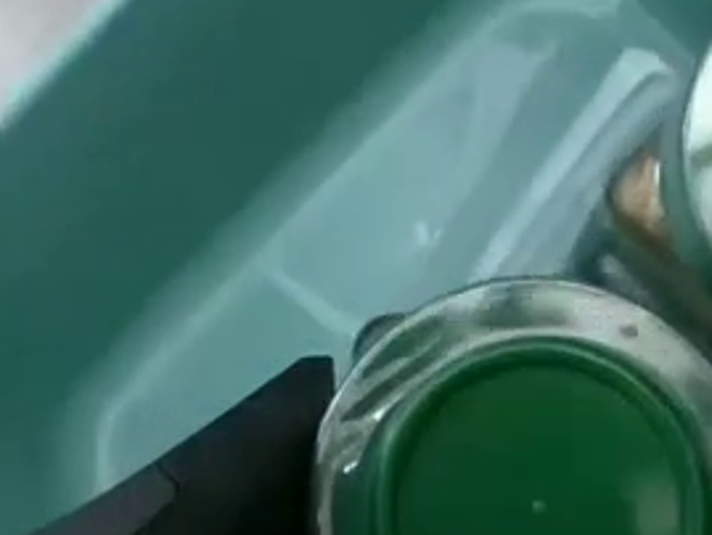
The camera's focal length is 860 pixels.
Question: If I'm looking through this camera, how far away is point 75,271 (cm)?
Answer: 17.0 cm

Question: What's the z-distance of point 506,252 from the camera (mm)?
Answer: 192 mm

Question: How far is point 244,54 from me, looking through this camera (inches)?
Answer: 6.3 in

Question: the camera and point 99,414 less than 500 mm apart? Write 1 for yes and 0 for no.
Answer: 1

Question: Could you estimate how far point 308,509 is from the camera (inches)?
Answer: 3.4 in

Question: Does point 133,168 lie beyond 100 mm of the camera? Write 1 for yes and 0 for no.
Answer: 1

